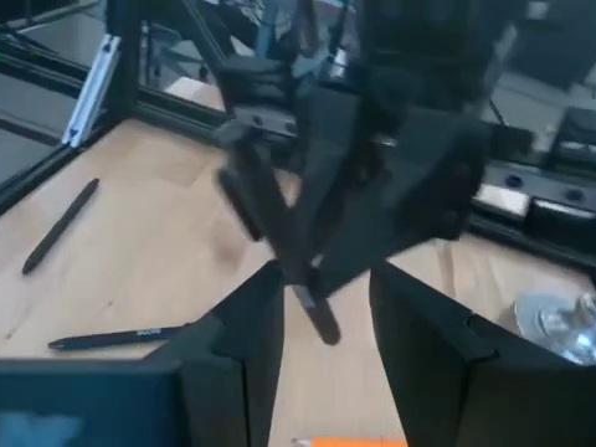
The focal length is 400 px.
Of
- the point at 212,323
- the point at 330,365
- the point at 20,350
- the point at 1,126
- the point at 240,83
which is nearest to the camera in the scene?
the point at 212,323

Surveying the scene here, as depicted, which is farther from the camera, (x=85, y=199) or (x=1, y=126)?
(x=1, y=126)

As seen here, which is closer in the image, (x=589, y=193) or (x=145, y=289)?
(x=589, y=193)

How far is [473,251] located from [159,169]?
1.422ft

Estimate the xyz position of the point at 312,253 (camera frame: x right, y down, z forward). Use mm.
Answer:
(5, 10, 134)

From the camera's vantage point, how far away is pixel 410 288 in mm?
91

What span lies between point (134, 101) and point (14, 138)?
58.35 inches

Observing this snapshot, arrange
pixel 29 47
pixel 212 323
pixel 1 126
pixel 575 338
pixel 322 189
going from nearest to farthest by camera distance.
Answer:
pixel 212 323, pixel 322 189, pixel 575 338, pixel 29 47, pixel 1 126

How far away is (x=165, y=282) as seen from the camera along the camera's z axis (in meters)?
0.376

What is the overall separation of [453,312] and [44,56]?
69.5cm

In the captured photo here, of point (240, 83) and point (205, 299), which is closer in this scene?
point (240, 83)

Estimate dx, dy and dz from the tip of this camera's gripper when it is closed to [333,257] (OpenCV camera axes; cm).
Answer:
(0.3, -0.8, 2.0)

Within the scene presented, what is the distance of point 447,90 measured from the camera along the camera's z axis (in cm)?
16.6

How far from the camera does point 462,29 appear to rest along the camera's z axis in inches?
6.12

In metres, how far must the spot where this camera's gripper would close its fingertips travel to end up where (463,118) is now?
0.082

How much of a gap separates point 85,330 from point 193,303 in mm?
90

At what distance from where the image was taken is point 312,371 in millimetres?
351

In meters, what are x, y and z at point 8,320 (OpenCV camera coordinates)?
(-0.225, 0.076, 0.306)

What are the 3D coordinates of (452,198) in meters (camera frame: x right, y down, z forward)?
(0.059, -0.010, 0.156)

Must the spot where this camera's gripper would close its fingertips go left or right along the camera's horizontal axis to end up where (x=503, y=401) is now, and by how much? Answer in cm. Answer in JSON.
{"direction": "right", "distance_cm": 1.9}

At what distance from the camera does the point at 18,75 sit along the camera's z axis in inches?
21.98

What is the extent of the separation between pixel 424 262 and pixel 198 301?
287mm

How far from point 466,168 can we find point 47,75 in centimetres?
61.1

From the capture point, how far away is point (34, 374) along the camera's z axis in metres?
0.033

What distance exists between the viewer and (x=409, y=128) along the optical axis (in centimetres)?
14.9

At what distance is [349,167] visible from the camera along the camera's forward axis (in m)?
0.157

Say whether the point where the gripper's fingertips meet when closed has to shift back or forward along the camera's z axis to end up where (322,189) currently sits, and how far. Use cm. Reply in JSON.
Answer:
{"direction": "forward", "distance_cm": 3.7}
